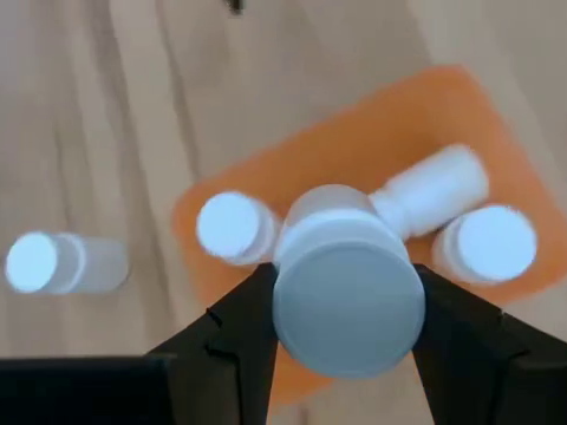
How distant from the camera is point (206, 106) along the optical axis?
1.011 feet

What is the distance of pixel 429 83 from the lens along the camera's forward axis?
0.27m

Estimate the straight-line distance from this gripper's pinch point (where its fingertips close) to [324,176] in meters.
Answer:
0.17

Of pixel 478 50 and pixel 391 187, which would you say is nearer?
pixel 391 187

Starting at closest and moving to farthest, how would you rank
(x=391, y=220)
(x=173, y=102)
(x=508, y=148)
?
1. (x=391, y=220)
2. (x=508, y=148)
3. (x=173, y=102)

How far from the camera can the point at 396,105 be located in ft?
0.90

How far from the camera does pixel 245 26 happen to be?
314mm

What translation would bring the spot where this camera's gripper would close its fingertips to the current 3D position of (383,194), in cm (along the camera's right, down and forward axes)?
(4.5, -3.0, 12.3)

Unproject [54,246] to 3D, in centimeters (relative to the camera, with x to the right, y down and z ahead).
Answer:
(-13.7, 2.0, 23.5)

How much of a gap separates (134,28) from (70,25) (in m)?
0.07

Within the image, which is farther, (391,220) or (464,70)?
(464,70)

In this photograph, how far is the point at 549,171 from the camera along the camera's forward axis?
0.795 ft

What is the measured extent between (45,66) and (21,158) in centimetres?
8.6

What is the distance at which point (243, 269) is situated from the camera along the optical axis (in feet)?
0.90

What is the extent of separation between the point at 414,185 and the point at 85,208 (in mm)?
254

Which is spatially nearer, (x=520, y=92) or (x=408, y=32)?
(x=520, y=92)

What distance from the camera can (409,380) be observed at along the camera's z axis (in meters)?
0.24

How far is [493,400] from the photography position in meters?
0.06

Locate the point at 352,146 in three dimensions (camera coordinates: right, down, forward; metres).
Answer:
(0.050, -0.047, 0.275)

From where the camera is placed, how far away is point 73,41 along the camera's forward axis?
1.147 feet

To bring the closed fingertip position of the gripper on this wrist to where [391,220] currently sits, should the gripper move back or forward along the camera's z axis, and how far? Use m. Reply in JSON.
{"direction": "forward", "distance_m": 0.113}

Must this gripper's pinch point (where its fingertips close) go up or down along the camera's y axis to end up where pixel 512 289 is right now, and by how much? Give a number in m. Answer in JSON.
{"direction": "down", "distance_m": 0.030}

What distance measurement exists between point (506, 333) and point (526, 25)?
0.941 feet

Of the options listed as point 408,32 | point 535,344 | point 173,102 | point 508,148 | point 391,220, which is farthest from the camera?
point 173,102

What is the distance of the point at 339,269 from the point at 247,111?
23.7cm

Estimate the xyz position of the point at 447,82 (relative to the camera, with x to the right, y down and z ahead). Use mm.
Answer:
(117, -94, 269)

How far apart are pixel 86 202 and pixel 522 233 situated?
307 mm
